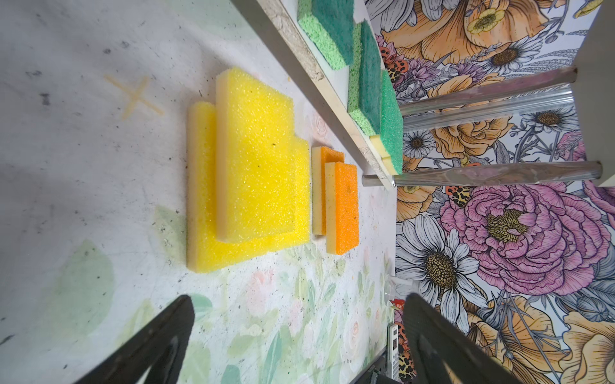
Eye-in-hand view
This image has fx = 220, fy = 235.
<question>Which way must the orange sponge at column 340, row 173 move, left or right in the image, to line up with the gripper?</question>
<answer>Left</answer>
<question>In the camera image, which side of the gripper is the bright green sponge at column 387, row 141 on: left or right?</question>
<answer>Right</answer>
